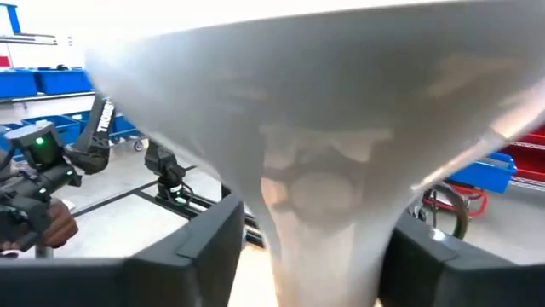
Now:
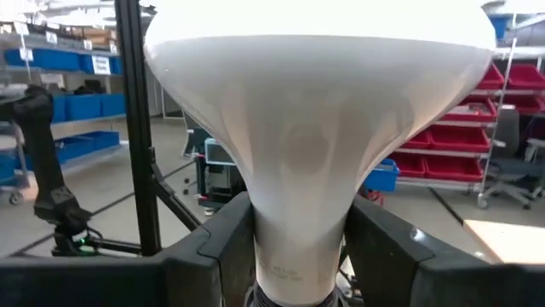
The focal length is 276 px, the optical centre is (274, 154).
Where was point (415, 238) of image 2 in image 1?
on the gripper
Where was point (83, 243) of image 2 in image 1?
[178, 195]
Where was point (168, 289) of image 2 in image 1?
on the gripper
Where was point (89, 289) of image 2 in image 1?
on the gripper
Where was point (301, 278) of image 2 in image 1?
out of view
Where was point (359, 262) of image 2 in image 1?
on the gripper
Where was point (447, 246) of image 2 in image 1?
on the gripper
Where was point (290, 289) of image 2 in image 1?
out of view
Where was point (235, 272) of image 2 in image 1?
on the gripper
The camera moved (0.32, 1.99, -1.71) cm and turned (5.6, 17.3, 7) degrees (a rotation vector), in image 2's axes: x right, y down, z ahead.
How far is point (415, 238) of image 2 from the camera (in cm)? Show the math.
Same point in image 1: it moves with the camera, so can't triangulate
Depth ≈ 6.8 cm
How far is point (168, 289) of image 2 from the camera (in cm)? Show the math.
Same point in image 1: it moves with the camera, so can't triangulate
Depth ≈ 3.5 cm
